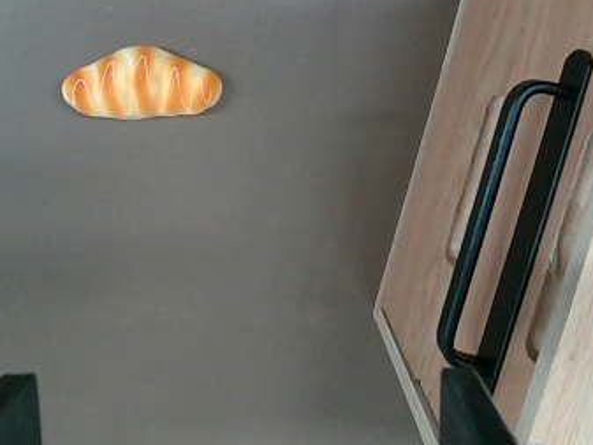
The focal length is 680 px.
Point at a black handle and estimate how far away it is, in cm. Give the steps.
Position in the image: (569, 94)
Endpoints: (476, 202), (543, 223)
Size in the image = √((543 − 476)² + (223 − 202)²) = 70 px
True size ≈ 3.7 cm
Distance from the camera = focal length × true size ÷ size in the image = 680 × 3.7 ÷ 70 = 35.9 cm
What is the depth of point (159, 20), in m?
0.608
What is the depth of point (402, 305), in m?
0.565
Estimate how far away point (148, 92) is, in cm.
58.2
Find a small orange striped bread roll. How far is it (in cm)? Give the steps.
Position in the image: (143, 81)
Endpoints: (64, 82), (220, 82)
Size in the image = 220 − 64 = 156 px
True size ≈ 13.4 cm
Distance from the camera = focal length × true size ÷ size in the image = 680 × 13.4 ÷ 156 = 58.4 cm
